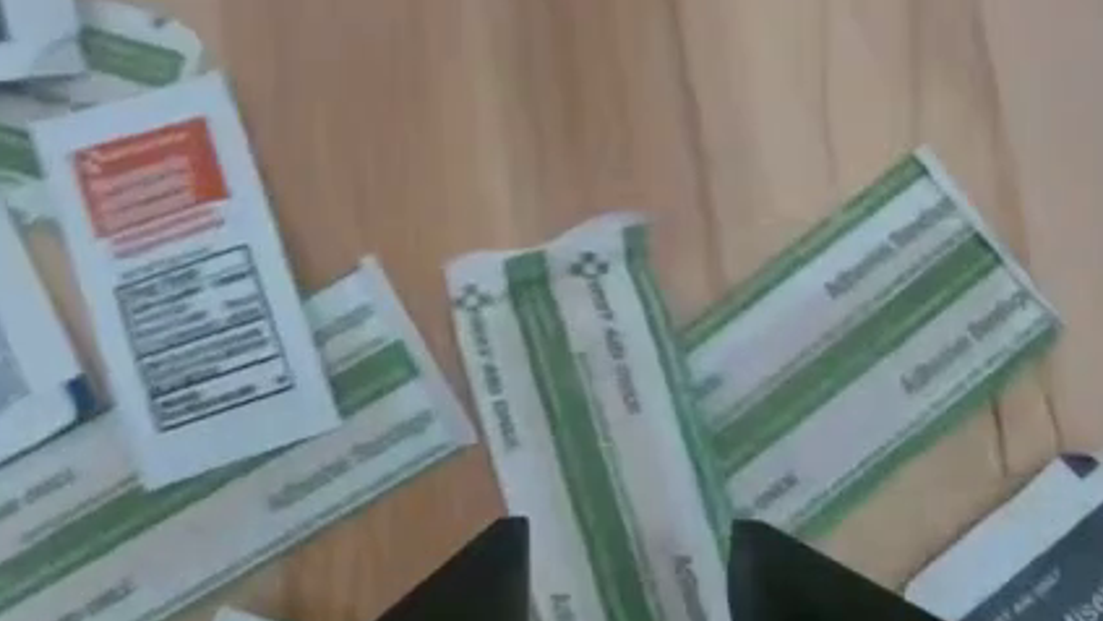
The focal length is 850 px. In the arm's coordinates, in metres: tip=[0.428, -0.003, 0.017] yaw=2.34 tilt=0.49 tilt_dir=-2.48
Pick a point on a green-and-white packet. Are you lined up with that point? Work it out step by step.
Green-and-white packet: pixel (606, 468)
Spot straight below the gripper: (609, 544)
Offset right in the image ≈ -0.001 m
Offset up in the image ≈ 0.012 m
Image right, in the arm's axes = (cos(yaw), sin(yaw)) = (cos(2.34), sin(2.34)) = (-0.696, 0.718)
Image up, in the arm's axes = (-sin(yaw), cos(yaw)) = (-0.718, -0.696)
Move = offset right × image right + offset up × image up = -0.001 × (-0.696, 0.718) + 0.012 × (-0.718, -0.696) = (-0.008, -0.009) m
Goal = tip + move = (0.428, -0.003) + (-0.008, -0.009) = (0.420, -0.012) m
Distance to move = √((-0.008)² + (-0.009)²) = 0.012 m
Lined up (within 0.02 m)? 0.012 < 0.02, so yes
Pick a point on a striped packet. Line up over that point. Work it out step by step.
Striped packet: pixel (882, 327)
Spot straight below the gripper: (609, 544)
Offset right in the image ≈ 0.046 m
Offset up in the image ≈ 0.036 m
Image right, in the arm's axes = (cos(yaw), sin(yaw)) = (cos(2.34), sin(2.34)) = (-0.696, 0.718)
Image up, in the arm's axes = (-sin(yaw), cos(yaw)) = (-0.718, -0.696)
Move = offset right × image right + offset up × image up = 0.046 × (-0.696, 0.718) + 0.036 × (-0.718, -0.696) = (-0.058, 0.008) m
Goal = tip + move = (0.428, -0.003) + (-0.058, 0.008) = (0.370, 0.005) m
Distance to move = √((-0.058)² + 0.008²) = 0.059 m
Already lined up (within 0.02 m)? 0.059 ≥ 0.02, so no
